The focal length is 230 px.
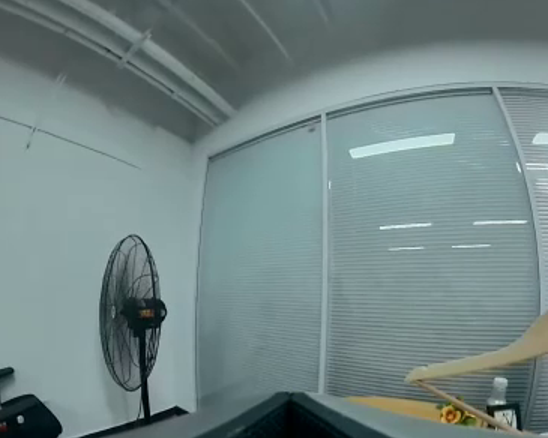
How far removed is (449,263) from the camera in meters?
0.869

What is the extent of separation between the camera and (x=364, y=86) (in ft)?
4.575

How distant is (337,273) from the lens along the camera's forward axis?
3.734ft

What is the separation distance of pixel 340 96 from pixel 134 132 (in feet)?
5.111

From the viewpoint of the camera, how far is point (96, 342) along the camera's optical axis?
3.725 ft

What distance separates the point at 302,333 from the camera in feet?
3.685

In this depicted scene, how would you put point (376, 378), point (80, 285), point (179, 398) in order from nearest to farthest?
point (376, 378) < point (80, 285) < point (179, 398)

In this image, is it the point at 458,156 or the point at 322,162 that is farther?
the point at 322,162

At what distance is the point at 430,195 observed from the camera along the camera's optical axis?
39.80 inches

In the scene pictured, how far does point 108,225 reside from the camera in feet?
4.679

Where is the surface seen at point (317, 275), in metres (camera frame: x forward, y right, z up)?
(1.189, 0.238, -0.301)

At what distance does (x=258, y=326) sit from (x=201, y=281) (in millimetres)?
622

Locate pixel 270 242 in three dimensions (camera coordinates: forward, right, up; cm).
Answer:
(141.5, -1.9, -14.3)

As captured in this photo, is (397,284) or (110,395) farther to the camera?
(110,395)

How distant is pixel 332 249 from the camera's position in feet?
3.914

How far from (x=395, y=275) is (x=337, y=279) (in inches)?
11.82

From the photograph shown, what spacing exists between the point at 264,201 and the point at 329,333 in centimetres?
92.3
